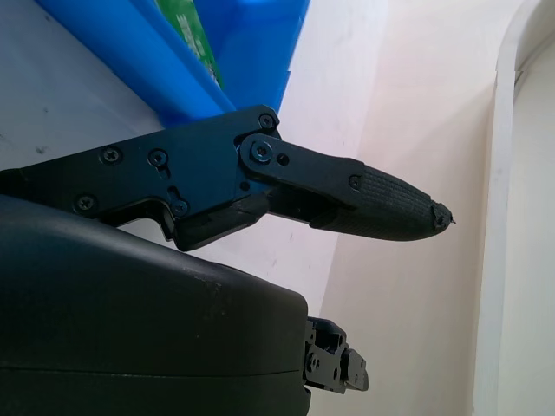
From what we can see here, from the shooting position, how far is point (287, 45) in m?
0.270

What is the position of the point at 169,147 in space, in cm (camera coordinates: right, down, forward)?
(-2.6, -1.4, 7.6)

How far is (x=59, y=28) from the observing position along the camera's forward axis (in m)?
0.181

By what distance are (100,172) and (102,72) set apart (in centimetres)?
16.7

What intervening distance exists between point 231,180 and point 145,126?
6.99 inches

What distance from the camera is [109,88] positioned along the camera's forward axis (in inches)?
8.13

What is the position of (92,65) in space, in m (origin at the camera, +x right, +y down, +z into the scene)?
(-0.112, -0.084, 0.197)

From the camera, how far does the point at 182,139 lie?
78 millimetres

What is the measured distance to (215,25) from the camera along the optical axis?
0.284 metres

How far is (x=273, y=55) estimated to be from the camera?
0.271 meters

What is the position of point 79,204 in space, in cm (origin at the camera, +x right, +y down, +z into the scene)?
(-4.2, -0.1, 6.9)

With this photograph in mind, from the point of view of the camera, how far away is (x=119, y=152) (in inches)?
2.85

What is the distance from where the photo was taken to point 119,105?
0.213m

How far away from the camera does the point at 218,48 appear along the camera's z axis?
0.951 ft
